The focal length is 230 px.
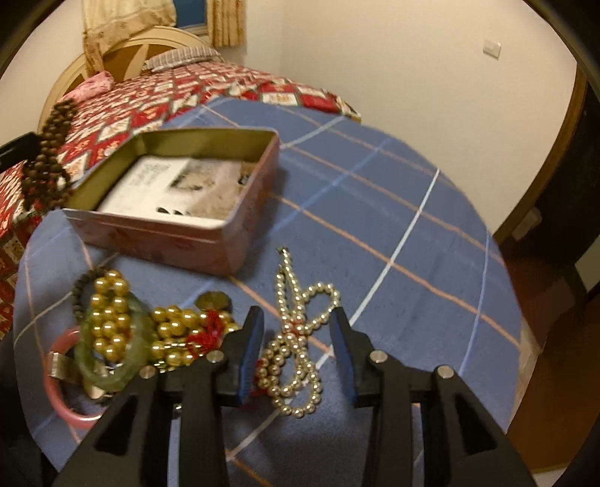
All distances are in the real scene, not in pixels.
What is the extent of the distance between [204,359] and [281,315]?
0.08 m

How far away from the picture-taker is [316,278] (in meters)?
0.17

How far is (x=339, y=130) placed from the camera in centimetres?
31.8

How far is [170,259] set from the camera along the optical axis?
6.08 inches

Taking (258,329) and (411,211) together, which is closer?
(258,329)

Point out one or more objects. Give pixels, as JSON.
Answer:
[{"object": "pearl necklace", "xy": [296, 337]}]

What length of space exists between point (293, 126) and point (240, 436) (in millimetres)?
373

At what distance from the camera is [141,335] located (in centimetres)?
10.3

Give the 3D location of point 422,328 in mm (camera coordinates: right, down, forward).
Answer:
(94, 53, 141)

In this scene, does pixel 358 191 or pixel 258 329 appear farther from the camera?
pixel 358 191

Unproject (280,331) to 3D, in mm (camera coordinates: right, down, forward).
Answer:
(-8, 48, 140)

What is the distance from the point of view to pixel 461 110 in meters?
0.74

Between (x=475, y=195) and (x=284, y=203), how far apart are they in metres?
1.22

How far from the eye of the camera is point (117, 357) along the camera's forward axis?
0.320 ft

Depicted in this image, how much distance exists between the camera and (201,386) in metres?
0.06

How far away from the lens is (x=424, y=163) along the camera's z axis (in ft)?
0.91

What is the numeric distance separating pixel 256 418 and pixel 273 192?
193 millimetres

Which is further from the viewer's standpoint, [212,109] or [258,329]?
[212,109]
